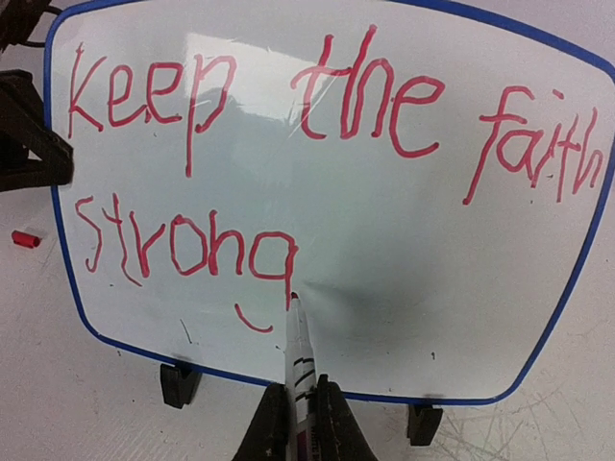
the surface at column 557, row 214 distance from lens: 12.3 centimetres
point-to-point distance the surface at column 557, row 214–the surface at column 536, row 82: 6.2 centimetres
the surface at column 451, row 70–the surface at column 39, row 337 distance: 33.5 centimetres
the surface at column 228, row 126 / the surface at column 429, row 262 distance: 10.3 centimetres
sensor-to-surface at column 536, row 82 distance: 10.2 centimetres
